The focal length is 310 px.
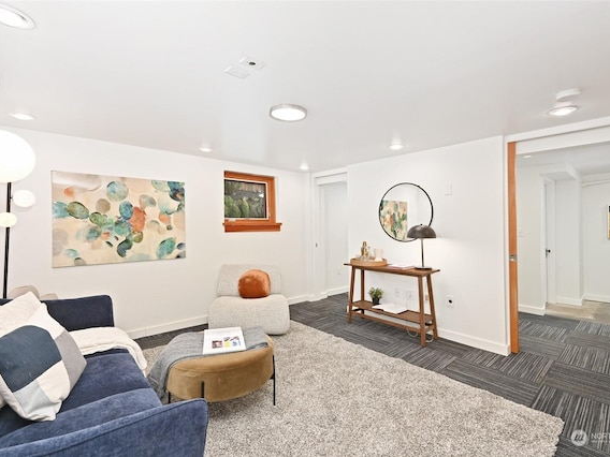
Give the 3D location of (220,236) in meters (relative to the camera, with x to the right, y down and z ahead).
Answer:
(-1.18, 0.11, 4.34)

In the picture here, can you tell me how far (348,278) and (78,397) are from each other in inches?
195

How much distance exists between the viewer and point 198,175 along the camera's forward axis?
4108 millimetres

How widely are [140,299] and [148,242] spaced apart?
2.20 ft

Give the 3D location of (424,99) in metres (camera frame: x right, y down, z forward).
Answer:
(0.86, -0.93, 2.21)

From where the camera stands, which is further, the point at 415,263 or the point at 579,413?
the point at 415,263

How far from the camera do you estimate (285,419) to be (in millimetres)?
2071

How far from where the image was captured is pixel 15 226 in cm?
293

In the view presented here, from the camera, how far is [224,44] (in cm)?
153

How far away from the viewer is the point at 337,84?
1961 millimetres

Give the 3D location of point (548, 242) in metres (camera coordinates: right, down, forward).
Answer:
(3.91, 0.23, 4.95)

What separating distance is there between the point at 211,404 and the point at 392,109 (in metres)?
2.62

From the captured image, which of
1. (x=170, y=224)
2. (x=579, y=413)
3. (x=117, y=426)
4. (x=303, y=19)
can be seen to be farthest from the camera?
(x=170, y=224)

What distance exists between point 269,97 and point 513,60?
4.82 ft

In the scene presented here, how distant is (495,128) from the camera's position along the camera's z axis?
2.88 m

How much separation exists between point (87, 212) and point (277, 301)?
227 centimetres

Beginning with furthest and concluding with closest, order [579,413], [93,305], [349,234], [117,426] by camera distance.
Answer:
[349,234]
[93,305]
[579,413]
[117,426]

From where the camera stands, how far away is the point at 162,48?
5.14 feet

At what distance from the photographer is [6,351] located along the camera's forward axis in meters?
1.30

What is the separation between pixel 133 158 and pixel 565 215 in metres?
6.37

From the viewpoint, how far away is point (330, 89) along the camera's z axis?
6.69ft

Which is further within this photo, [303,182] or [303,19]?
[303,182]

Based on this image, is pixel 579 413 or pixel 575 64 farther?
pixel 579 413
